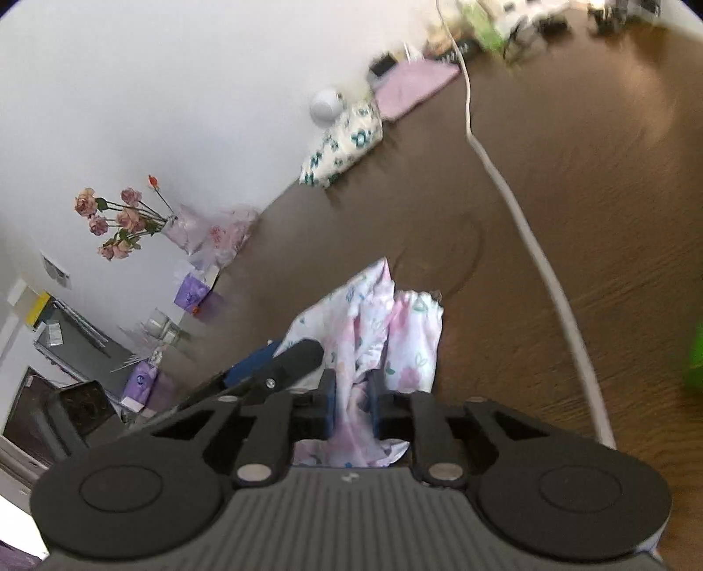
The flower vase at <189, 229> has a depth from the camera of 90 centimetres.
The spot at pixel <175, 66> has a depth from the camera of 60 centimetres.
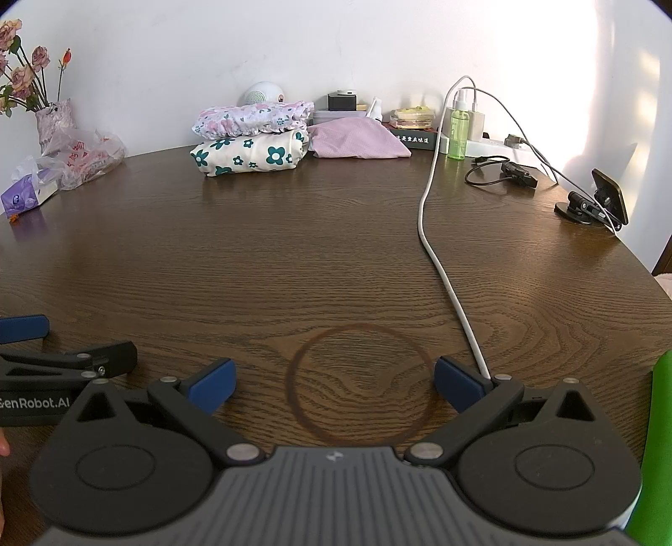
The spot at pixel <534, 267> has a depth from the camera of 24 centimetres.
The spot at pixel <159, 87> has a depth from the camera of 57 centimetres.
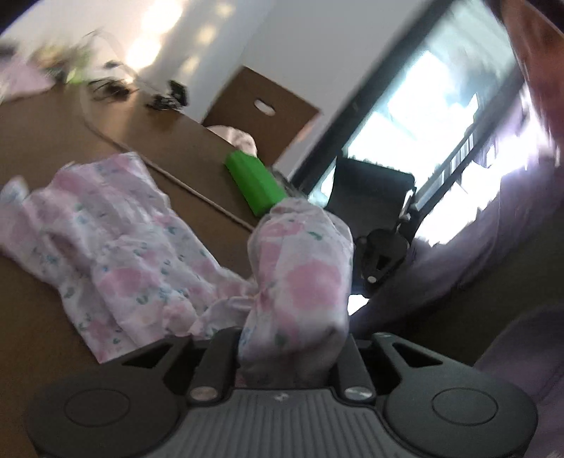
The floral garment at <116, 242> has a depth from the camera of 19 centimetres.
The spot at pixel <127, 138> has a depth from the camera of 33 centimetres.
